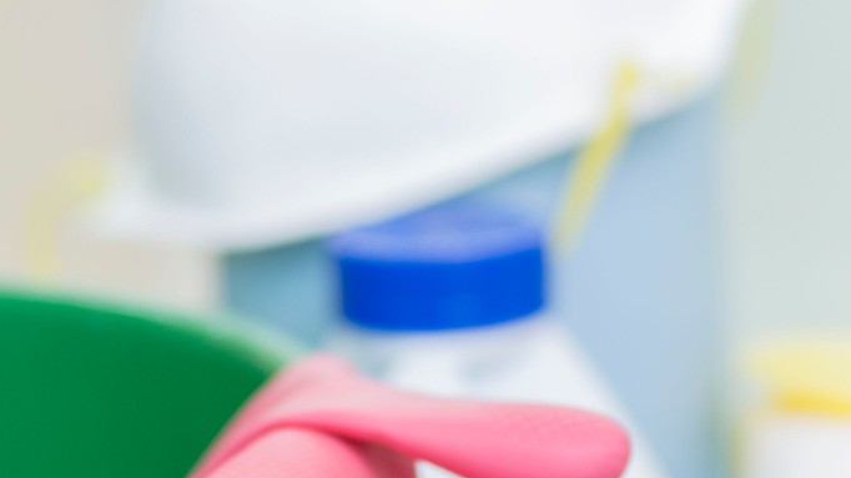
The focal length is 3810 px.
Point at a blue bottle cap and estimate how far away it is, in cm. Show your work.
Position in the image: (441, 268)
Endpoints: (336, 277), (542, 258)
Span in the image = sqrt((542 - 336)^2 + (277 - 258)^2) = 207 px
True span ≈ 4.1 cm
Distance = focal length * true span / span in the image = 3810 * 4.1 / 207 = 75.5 cm
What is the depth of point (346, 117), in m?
0.84
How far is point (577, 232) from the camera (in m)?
0.86
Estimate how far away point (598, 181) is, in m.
0.86
